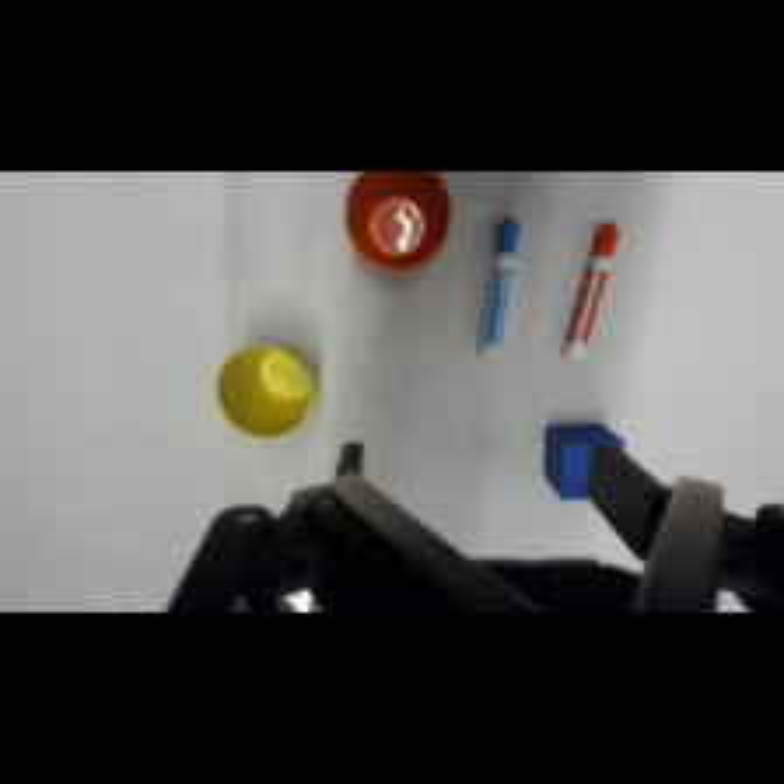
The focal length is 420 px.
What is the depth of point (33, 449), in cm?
44.4
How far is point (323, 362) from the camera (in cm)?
41.8
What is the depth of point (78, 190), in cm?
38.2
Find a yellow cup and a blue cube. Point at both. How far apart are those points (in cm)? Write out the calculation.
Yellow cup: at (264, 390), depth: about 41.8 cm
Blue cube: at (568, 449), depth: about 38.2 cm
Offset in the image plane: about 29.1 cm
Depth offset = 41.8 - 38.2 = 3.6 cm
Distance = sqrt(offset in the image plane^2 + depth offset^2) = sqrt(29.1^2 + 3.6^2) = 29.3 cm
